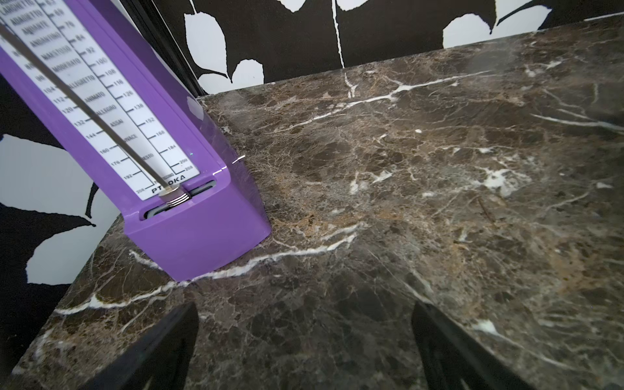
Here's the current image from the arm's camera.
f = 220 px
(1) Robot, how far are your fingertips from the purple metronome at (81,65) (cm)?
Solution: about 15.5 cm
